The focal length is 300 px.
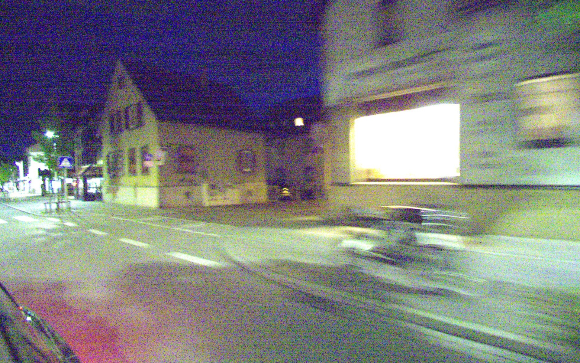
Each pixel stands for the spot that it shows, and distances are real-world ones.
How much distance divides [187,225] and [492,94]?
10090 mm

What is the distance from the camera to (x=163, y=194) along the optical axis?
17.5 meters

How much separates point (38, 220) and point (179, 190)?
6713mm

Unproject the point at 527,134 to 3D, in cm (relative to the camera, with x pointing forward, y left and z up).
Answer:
(642, -516, 95)

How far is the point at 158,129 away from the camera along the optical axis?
17436mm

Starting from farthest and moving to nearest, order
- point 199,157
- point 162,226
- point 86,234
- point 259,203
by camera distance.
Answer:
1. point 259,203
2. point 199,157
3. point 162,226
4. point 86,234

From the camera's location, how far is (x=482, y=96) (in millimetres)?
6953

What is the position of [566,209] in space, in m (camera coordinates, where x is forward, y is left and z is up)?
(5.98, -5.58, -0.56)

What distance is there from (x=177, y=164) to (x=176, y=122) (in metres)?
2.42

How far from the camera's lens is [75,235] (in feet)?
30.4

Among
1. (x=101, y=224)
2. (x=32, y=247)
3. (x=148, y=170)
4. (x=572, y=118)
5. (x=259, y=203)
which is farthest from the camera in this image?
(x=259, y=203)

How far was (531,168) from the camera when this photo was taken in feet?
21.0

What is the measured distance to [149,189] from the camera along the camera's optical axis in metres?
17.9

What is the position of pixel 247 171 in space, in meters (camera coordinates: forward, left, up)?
(22.46, 2.85, 0.61)

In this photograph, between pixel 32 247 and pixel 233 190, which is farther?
pixel 233 190

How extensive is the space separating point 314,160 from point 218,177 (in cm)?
1282

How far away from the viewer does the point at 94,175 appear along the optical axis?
29232mm

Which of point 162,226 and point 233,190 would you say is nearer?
point 162,226

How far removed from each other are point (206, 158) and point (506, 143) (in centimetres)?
1655

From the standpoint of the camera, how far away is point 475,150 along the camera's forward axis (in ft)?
23.1

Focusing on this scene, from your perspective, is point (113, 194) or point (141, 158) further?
point (113, 194)

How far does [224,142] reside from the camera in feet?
68.6

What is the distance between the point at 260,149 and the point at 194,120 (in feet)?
19.6
